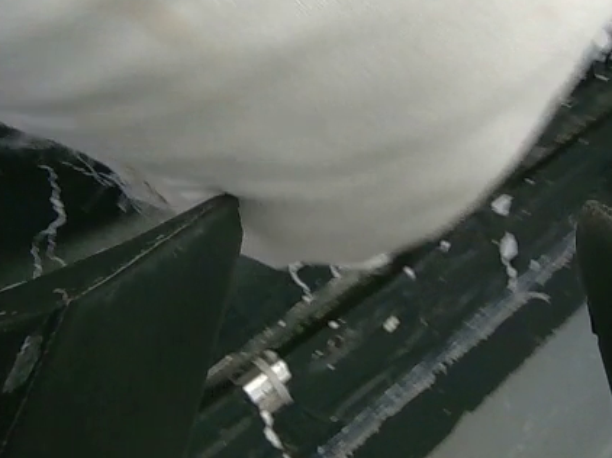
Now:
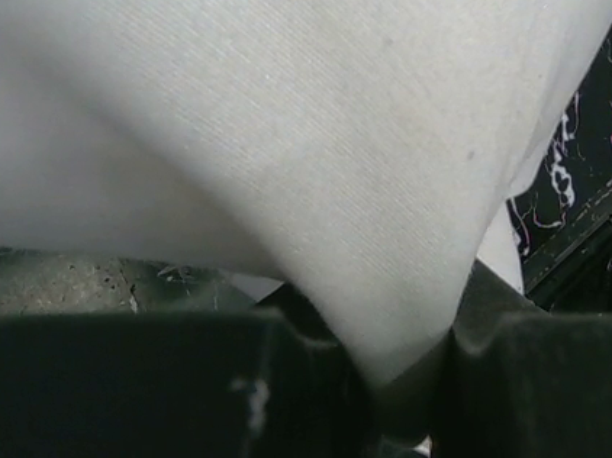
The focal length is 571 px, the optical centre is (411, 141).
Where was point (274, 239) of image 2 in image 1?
moved
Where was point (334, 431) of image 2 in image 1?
on the gripper
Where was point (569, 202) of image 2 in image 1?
out of view
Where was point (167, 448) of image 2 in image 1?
on the gripper
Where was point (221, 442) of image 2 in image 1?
on the gripper
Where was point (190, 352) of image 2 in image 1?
on the gripper
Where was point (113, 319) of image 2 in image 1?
on the gripper
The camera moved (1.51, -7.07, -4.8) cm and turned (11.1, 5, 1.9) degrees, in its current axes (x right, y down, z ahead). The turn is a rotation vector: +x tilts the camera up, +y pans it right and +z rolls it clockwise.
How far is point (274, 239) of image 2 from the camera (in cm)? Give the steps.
Same point in image 1: it moved, so can't triangulate
Depth ≈ 6.8 cm
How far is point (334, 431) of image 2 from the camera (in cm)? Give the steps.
Same point in image 1: it moves with the camera, so can't triangulate
Depth ≈ 5.6 cm
